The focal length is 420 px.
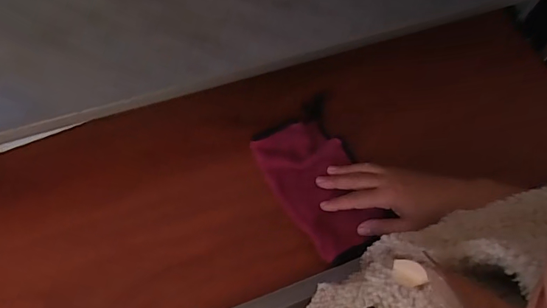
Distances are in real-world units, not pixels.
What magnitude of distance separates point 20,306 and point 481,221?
0.465 meters

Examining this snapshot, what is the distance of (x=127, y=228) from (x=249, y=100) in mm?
218

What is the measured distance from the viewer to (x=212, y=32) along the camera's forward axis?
1.575 feet

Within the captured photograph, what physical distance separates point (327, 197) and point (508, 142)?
0.471 metres

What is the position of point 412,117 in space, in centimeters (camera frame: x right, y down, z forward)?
(23.6, -6.2, 70.9)

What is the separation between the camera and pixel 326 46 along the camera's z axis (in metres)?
0.476

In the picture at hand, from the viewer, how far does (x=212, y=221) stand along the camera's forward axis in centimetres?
50.1

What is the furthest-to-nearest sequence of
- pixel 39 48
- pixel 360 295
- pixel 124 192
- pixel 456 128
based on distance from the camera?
pixel 456 128 → pixel 124 192 → pixel 39 48 → pixel 360 295

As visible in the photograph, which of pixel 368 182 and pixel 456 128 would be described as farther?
pixel 456 128

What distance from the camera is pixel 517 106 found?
2.442ft

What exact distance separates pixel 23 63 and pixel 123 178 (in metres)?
0.164

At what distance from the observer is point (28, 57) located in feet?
1.425

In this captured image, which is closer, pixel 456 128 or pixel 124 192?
pixel 124 192

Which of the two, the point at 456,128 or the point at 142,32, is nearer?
the point at 142,32

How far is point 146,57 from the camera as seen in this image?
0.447 meters

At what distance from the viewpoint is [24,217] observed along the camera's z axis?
491 millimetres

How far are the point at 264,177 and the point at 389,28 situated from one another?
234 mm

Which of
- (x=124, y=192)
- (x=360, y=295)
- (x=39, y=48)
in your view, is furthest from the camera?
(x=124, y=192)

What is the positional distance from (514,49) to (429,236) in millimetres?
477

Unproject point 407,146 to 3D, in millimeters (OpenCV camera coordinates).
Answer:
(242, -14, 754)

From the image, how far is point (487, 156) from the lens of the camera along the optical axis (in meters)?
0.795

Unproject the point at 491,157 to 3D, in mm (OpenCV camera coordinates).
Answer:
(416, 6, 796)

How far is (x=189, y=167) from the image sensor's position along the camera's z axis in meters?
0.520
